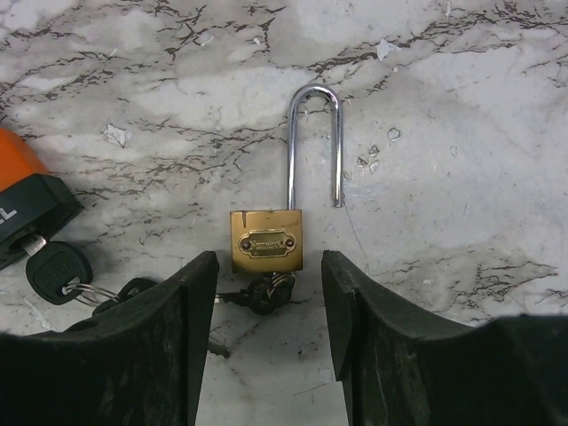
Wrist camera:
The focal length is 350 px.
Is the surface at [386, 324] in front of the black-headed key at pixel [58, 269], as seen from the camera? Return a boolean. True
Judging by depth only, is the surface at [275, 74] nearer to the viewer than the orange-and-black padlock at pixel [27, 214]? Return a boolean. False
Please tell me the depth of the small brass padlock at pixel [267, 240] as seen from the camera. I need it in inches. 5.9
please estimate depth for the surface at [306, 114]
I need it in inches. 6.0
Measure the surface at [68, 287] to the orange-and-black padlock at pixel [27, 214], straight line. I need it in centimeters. 3.2
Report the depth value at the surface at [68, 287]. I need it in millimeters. 136
